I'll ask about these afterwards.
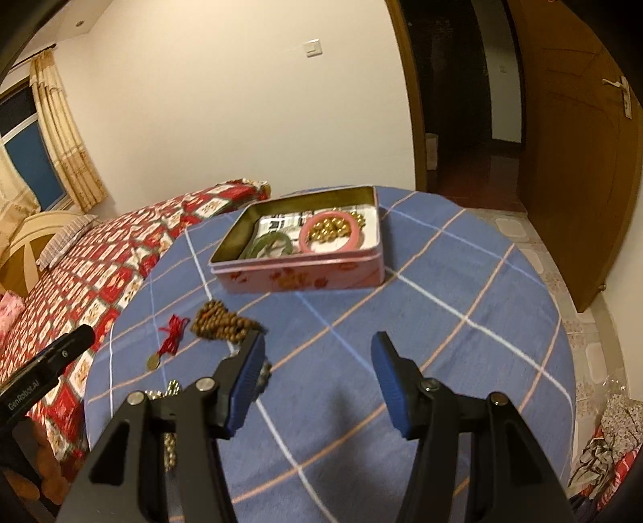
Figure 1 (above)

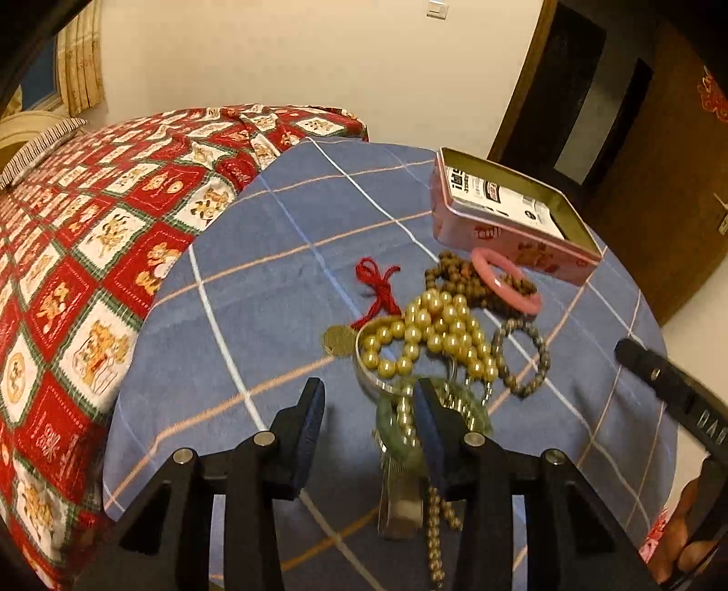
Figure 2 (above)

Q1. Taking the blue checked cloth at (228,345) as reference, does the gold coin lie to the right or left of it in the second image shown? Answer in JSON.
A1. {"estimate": "right"}

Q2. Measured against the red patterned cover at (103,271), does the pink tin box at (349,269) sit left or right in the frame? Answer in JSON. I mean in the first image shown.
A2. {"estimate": "right"}

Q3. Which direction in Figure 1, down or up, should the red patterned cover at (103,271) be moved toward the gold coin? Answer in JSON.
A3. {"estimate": "down"}

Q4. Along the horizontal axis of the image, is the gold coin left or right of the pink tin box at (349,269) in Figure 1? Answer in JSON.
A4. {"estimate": "left"}

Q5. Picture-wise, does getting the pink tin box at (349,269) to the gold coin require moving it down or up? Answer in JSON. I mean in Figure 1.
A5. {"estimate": "down"}

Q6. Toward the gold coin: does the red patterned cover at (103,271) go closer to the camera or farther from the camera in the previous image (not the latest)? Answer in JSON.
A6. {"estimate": "closer"}

